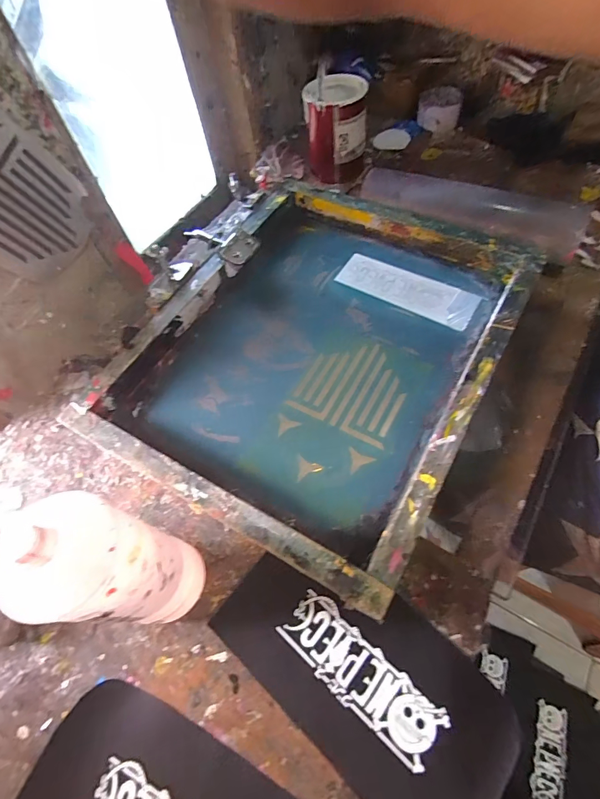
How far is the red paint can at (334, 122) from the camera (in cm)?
71.8
